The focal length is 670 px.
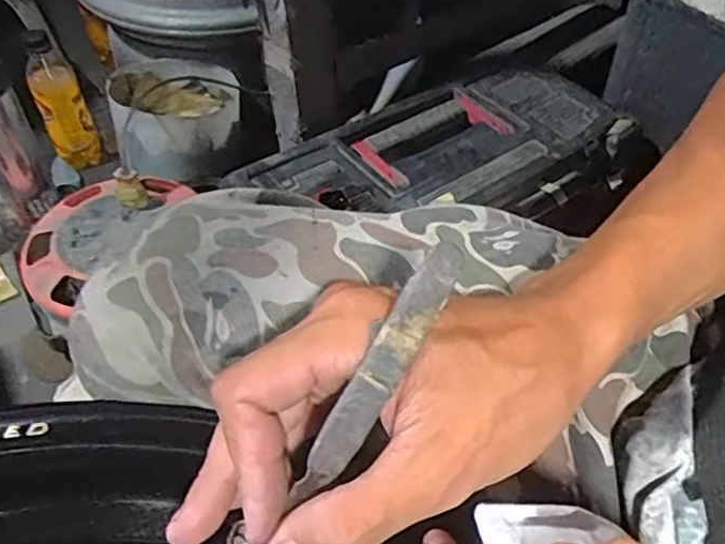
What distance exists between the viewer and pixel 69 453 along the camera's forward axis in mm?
274

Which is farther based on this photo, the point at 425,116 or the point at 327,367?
the point at 425,116

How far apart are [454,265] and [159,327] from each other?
125 millimetres

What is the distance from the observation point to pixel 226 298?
26.8 centimetres

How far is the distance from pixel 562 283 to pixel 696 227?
0.062m

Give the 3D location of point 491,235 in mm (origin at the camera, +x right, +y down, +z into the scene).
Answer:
(62, -18, 321)

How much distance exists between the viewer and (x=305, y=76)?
662mm

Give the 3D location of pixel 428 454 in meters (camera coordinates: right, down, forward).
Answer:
(0.021, 0.057, 0.209)

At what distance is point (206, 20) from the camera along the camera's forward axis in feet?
2.538

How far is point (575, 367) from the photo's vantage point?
225 millimetres

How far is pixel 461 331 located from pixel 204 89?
71.1 centimetres

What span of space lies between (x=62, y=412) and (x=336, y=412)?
134 mm

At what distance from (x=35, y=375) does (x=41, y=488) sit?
45.8 cm

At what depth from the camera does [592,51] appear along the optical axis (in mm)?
893

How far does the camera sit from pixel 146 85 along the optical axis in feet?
2.650

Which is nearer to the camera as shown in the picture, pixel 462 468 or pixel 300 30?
pixel 462 468

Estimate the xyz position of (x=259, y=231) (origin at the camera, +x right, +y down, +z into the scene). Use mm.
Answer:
(-44, -17, 286)

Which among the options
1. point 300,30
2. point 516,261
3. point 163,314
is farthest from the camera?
point 300,30

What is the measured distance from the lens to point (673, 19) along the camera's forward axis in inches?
24.35

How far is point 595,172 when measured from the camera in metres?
0.670

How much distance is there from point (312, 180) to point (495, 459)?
0.424 m

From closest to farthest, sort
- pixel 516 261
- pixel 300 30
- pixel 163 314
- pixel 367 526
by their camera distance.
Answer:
pixel 367 526
pixel 163 314
pixel 516 261
pixel 300 30

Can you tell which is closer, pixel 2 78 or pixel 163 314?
pixel 163 314
